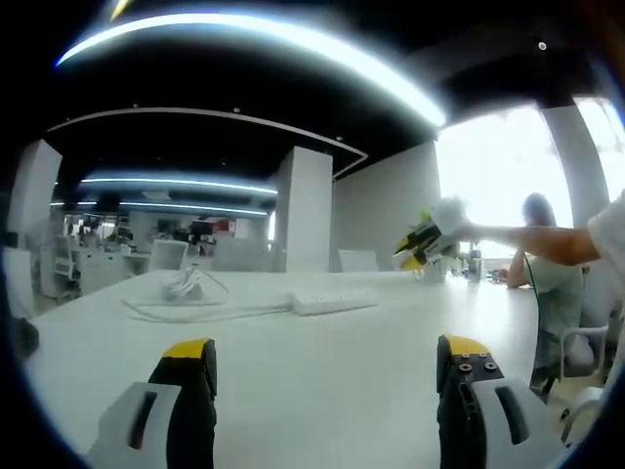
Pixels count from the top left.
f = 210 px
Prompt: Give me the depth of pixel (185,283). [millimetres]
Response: Looks like 383 millimetres.

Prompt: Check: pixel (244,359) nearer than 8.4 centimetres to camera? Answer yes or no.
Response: No.

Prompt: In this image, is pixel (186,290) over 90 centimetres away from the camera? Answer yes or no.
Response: No.

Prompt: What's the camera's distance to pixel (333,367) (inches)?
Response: 7.3 inches from the camera.

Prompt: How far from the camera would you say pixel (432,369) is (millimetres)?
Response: 162 millimetres from the camera.

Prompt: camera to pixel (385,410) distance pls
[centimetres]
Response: The depth is 11.2 centimetres.

